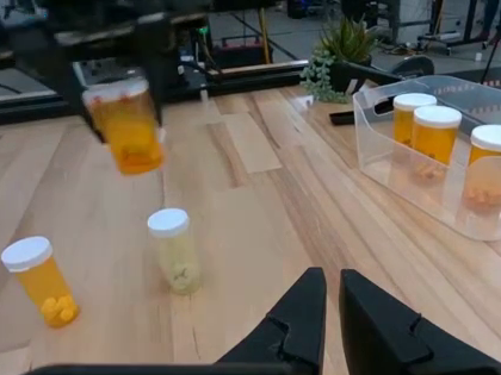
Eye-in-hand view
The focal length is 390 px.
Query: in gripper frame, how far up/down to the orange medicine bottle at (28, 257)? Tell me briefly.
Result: Shift 0.052 m down.
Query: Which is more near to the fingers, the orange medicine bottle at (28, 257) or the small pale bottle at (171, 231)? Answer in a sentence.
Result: Considering the orange medicine bottle at (28, 257) and the small pale bottle at (171, 231), the one nearest the gripper tips turns out to be the small pale bottle.
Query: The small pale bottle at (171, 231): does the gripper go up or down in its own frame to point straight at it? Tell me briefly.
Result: It's down in the gripper's frame.
